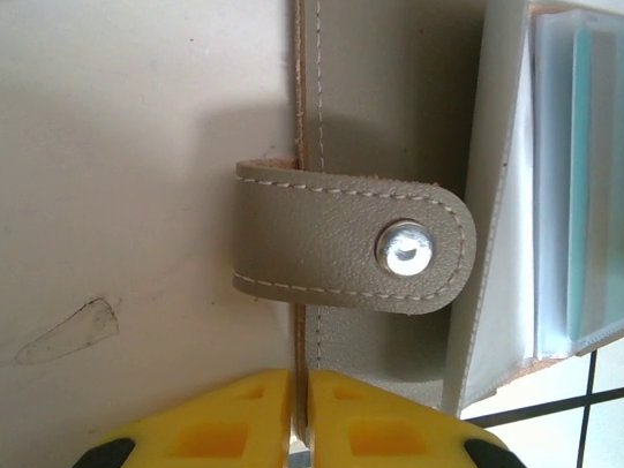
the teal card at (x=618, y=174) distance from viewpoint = 136 millimetres
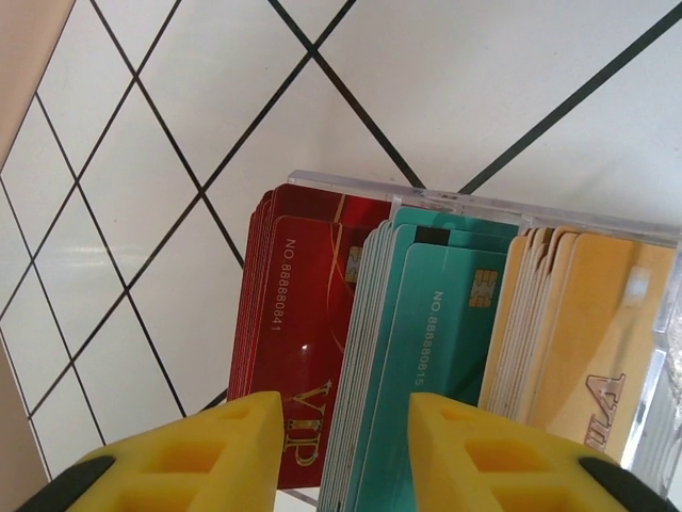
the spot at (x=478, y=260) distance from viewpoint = 104 millimetres
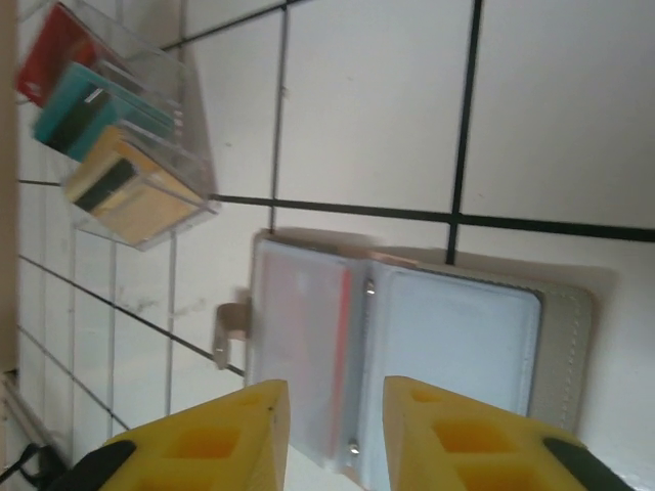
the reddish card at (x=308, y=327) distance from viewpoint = 187 millimetres
